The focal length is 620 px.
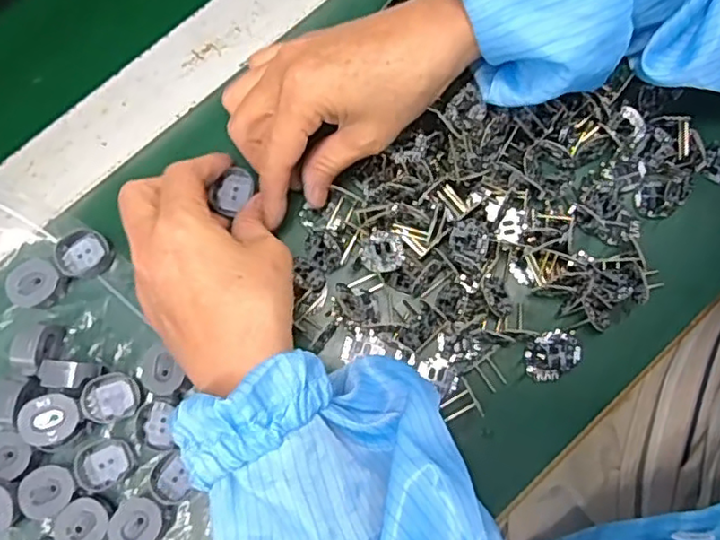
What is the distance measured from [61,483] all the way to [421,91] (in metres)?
0.28

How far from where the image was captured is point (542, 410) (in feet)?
1.12

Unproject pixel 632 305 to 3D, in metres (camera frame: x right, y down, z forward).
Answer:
(0.156, 0.020, 0.346)

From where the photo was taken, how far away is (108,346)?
36.1 cm

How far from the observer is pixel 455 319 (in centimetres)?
34.5

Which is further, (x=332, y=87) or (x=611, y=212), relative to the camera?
(x=611, y=212)

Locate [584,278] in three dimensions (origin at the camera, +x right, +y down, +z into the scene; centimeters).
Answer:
(12.6, 0.5, 34.2)

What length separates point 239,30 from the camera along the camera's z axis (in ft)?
1.30

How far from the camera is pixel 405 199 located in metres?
0.35

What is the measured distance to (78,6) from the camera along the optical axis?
0.42m

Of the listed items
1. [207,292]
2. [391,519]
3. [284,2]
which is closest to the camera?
[391,519]

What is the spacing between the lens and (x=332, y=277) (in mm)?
360

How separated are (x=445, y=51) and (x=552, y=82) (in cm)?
5.6

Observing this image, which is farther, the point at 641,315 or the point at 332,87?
the point at 641,315

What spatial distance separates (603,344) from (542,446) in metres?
0.07

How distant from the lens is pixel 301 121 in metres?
0.31

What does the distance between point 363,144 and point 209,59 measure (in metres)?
0.13

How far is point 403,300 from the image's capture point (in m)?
0.36

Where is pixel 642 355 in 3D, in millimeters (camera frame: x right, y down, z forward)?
(160, 49, 342)

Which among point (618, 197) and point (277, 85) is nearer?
point (277, 85)

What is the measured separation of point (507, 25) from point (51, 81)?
0.30 meters

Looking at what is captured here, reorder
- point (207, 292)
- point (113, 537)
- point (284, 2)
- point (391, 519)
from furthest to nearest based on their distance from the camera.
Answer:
point (284, 2), point (113, 537), point (207, 292), point (391, 519)

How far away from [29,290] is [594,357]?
1.049ft
